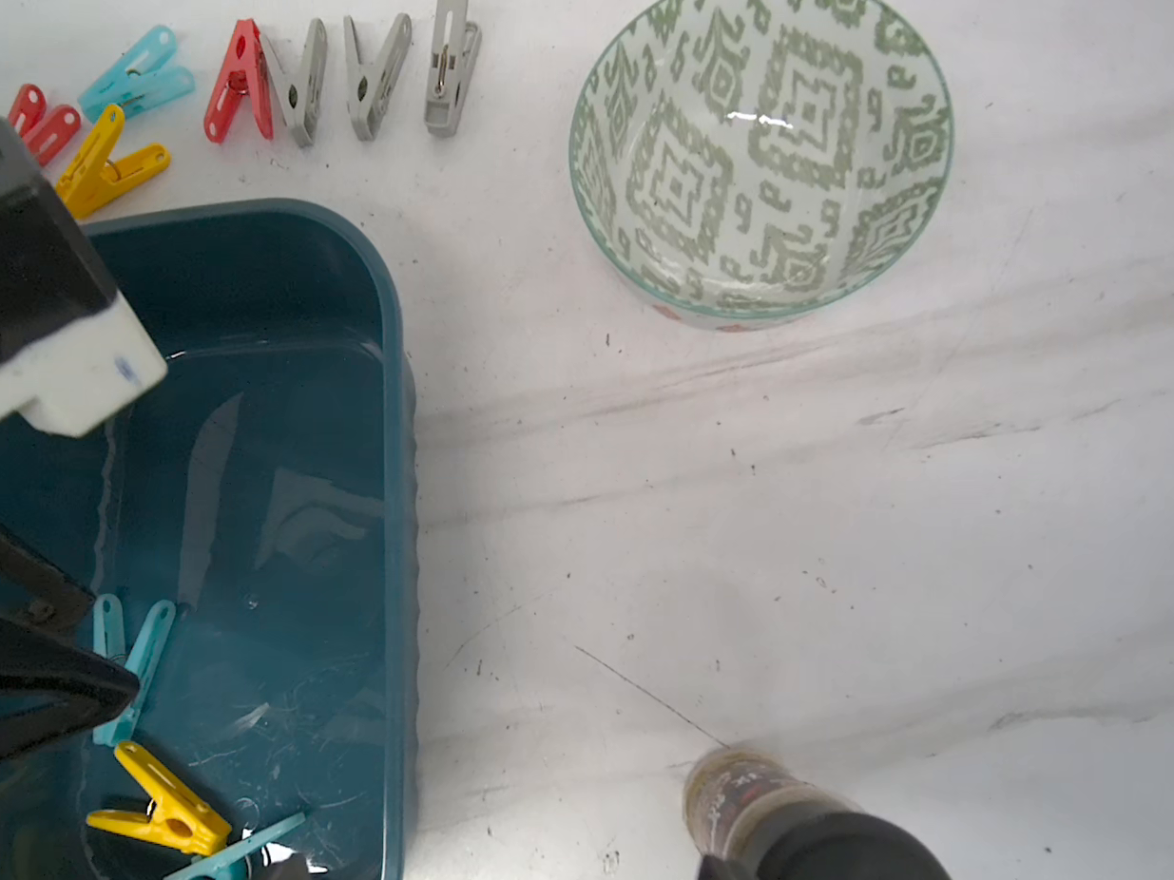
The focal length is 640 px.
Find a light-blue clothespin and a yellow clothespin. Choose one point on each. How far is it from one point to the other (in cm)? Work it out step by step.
Light-blue clothespin: at (136, 86), depth ≈ 31.6 cm
Yellow clothespin: at (180, 823), depth ≈ 24.8 cm
Difference across the image ≈ 31.6 cm
Depth difference = 31.6 - 24.8 = 6.8 cm
Distance = sqrt(difference across the image^2 + depth difference^2) = sqrt(31.6^2 + 6.8^2) = 32.3 cm
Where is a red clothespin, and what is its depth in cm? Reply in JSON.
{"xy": [243, 70], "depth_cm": 30.0}
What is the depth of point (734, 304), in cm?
23.9
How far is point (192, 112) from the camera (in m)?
0.314
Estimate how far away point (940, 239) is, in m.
0.251
